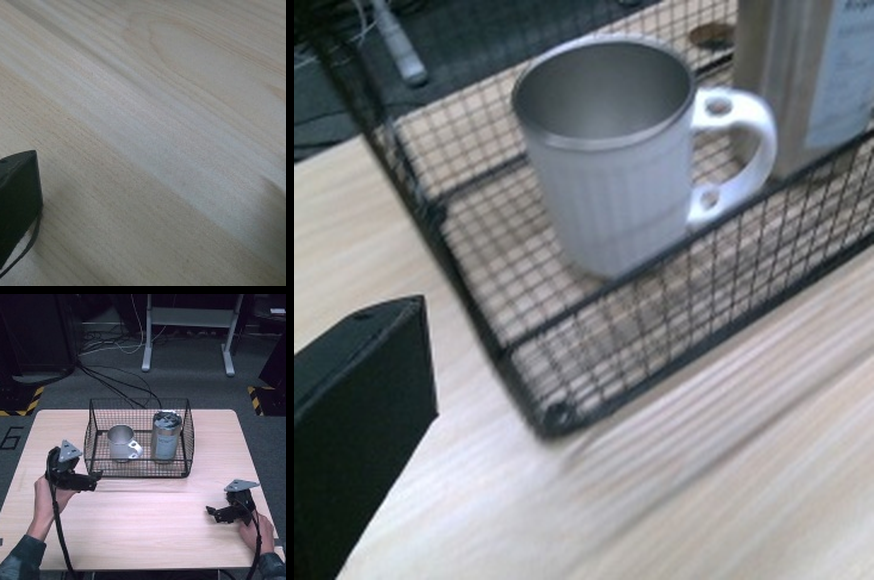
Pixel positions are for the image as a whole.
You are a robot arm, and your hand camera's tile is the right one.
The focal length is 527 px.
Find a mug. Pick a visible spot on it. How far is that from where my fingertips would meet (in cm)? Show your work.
Where the fingertips would meet: at (676, 324), depth: about 11.4 cm
Mug: at (609, 150), depth: about 22.0 cm
Ahead = object depth - fingertip depth = 22.0 - 11.4 = 10.6 cm
Right of the fingertips: about -1.9 cm
Down from the fingertips: about -6.6 cm
Total distance = sqrt(ahead^2 + right^2 + down^2) = sqrt(10.6^2 + (-1.9)^2 + (-6.6)^2) = 12.6 cm
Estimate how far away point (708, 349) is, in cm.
28.3
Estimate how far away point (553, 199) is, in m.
0.256
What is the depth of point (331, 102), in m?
1.583
